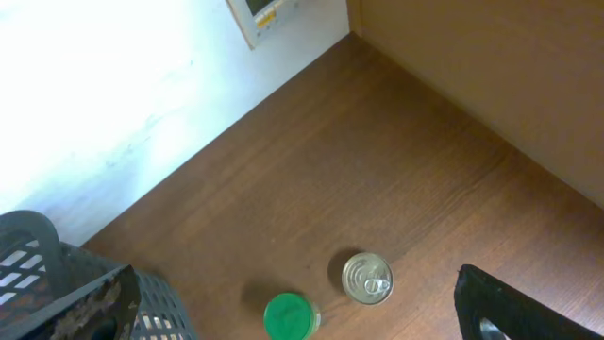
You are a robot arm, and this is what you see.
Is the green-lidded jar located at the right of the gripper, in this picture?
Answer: no
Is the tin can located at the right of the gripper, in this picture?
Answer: yes
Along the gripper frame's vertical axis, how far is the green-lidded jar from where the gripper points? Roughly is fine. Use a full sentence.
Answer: Relative to where the jaws point in the wrist view, the green-lidded jar is 28 centimeters down.
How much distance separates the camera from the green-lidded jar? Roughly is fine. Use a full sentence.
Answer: From where the picture was taken, the green-lidded jar is about 41 centimeters away.
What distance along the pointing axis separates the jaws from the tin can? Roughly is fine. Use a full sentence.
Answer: In the pointing direction, the distance still to close between the jaws and the tin can is 28 centimeters.
